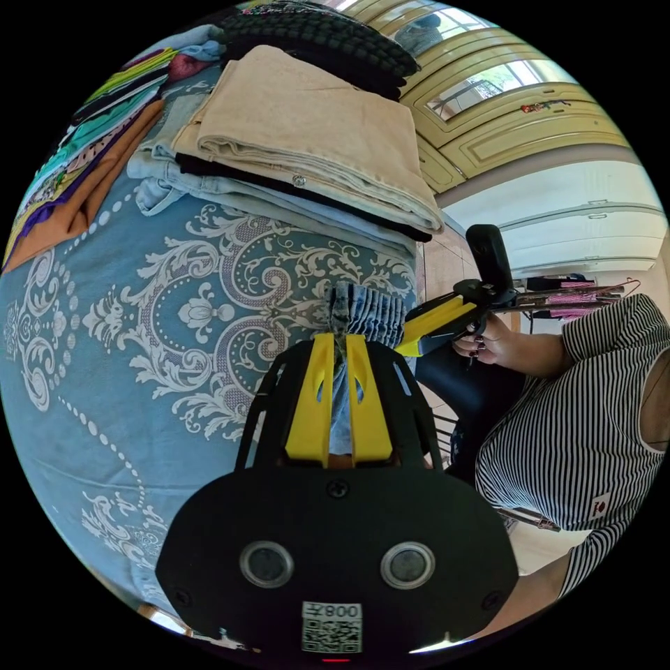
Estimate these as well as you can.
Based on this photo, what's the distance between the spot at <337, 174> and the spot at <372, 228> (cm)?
13.8
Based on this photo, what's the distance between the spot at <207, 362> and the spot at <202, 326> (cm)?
5.1
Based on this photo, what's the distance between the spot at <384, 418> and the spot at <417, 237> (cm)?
38.9
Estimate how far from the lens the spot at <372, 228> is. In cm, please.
31.0
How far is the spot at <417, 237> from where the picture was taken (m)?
0.344
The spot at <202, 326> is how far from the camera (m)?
0.229
